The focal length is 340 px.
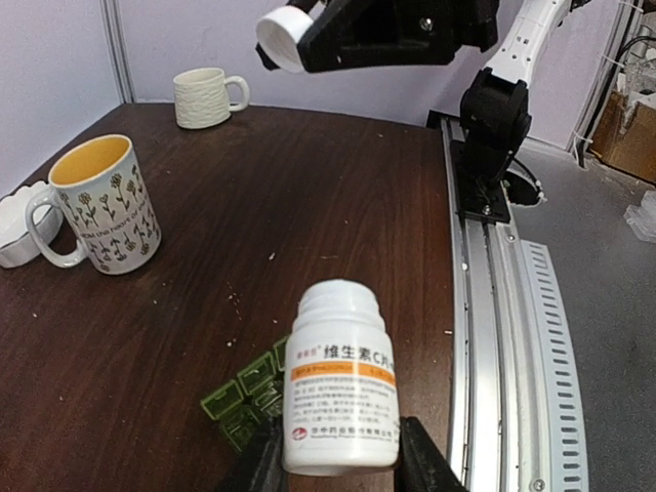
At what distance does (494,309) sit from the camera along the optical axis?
0.32 m

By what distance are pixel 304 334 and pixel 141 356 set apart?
236mm

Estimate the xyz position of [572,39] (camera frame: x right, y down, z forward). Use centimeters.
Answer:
(41.9, -38.7, 43.4)

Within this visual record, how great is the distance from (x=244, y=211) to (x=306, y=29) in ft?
0.95

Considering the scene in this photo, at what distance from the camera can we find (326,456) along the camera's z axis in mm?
68

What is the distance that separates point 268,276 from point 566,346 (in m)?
0.30

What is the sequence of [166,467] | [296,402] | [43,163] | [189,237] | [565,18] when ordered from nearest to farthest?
[296,402]
[166,467]
[189,237]
[565,18]
[43,163]

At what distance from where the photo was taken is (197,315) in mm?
289

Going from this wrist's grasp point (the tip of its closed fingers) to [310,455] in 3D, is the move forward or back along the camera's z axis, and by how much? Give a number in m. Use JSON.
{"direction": "back", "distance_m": 0.023}

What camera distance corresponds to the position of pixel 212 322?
0.28 m

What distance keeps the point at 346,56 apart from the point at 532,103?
59.5 centimetres

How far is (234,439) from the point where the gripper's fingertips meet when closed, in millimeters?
163

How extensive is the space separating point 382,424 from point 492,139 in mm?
399

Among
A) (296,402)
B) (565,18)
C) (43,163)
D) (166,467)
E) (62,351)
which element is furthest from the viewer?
(43,163)

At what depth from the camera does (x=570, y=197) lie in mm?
461

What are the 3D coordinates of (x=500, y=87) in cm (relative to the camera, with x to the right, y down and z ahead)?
(19.6, -20.3, 35.1)

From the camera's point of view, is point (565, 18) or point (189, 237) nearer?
point (189, 237)

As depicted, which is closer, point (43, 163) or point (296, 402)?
point (296, 402)

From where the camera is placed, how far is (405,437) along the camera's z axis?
0.08 meters

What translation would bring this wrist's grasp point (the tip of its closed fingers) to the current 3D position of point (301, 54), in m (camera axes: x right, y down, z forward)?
(-0.015, -0.132, 0.026)

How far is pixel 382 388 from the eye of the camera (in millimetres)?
83

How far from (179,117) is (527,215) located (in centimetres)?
56.9

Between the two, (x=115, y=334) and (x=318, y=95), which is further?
(x=318, y=95)

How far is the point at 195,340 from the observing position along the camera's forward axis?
272 millimetres

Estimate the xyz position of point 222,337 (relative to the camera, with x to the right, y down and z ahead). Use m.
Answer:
(-0.097, 0.068, 0.276)

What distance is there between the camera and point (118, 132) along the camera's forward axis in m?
0.53

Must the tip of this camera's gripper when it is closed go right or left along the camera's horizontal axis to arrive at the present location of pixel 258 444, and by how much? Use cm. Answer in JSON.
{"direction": "left", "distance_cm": 2.1}
